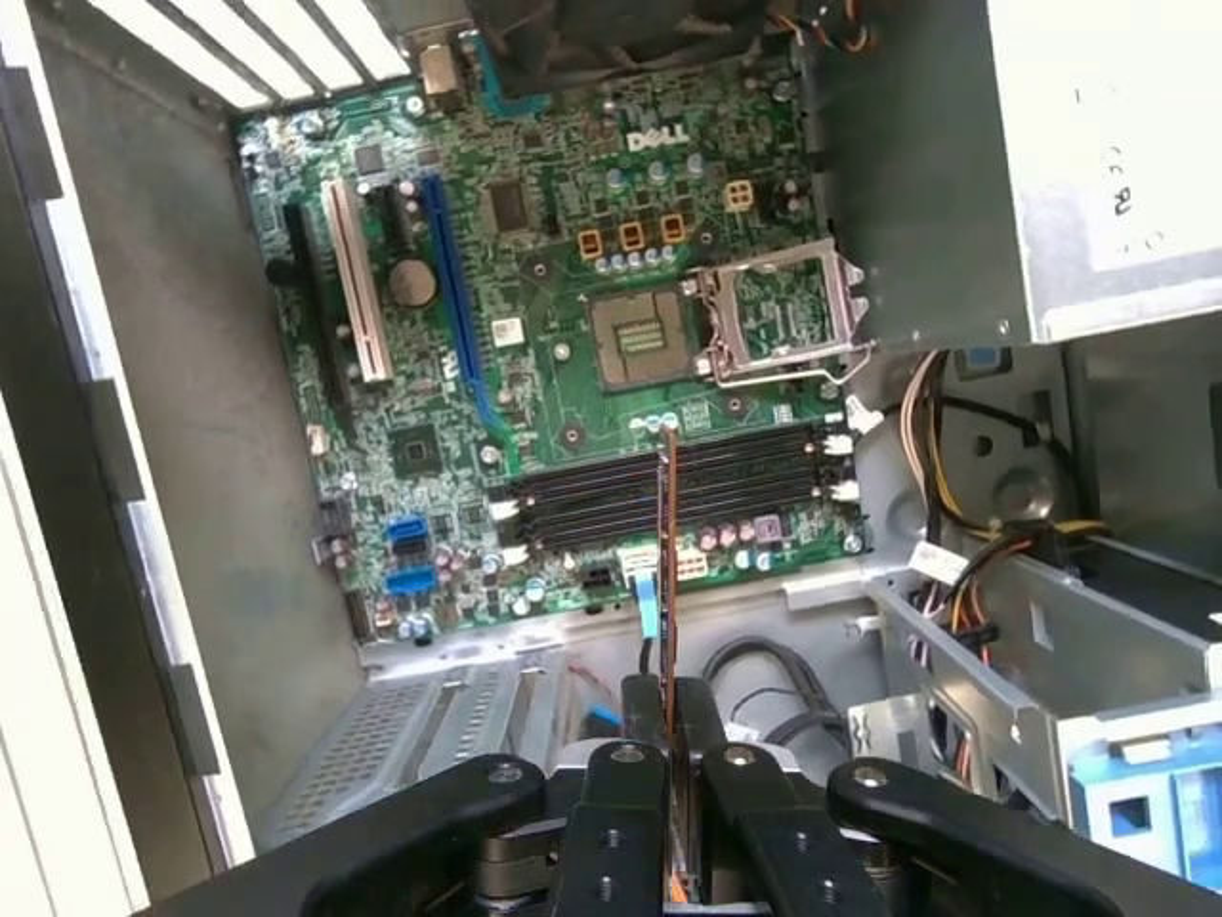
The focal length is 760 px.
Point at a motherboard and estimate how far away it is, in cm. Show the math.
Location: (524, 285)
Edge pixels: (290, 371), (842, 266)
Size in the image = √((842 - 290)² + (371 - 266)²) = 562 px
Physical size ≈ 24.5 cm
Depth = focal length × physical size / size in the image = 760 × 24.5 / 562 = 33.1 cm
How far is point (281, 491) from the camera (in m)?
0.316
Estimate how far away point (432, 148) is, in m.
0.327
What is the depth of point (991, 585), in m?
0.332
